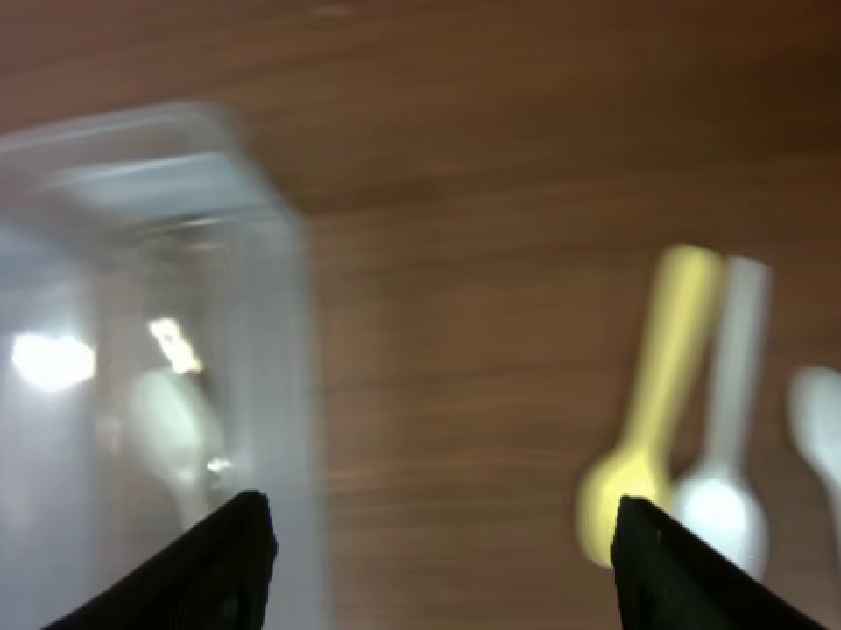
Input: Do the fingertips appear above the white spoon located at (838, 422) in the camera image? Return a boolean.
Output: False.
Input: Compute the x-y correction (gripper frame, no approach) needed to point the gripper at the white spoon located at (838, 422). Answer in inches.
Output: To line the gripper up with the white spoon located at (838, 422) in its own frame, it should move 7in right and 3in down.
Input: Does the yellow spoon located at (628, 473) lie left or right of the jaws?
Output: From what I can see, right.
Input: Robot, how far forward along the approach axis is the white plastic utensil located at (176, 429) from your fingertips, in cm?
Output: 18cm along the approach axis.
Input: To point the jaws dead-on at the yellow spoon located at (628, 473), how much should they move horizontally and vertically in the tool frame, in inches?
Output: To center the yellow spoon located at (628, 473) on the tool axis, the gripper moves 3in right and 4in down.
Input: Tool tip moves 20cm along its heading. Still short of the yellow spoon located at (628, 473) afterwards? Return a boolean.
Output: false
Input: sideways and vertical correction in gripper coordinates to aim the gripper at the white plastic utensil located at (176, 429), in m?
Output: Aligning the claw with the white plastic utensil located at (176, 429) in gripper coordinates takes 0.15m left and 0.12m down.
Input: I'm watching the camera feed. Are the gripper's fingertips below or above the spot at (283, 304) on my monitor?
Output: In the image, the gripper's fingertips are below the spot at (283, 304).
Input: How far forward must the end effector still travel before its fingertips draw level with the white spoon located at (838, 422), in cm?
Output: 15cm or so.
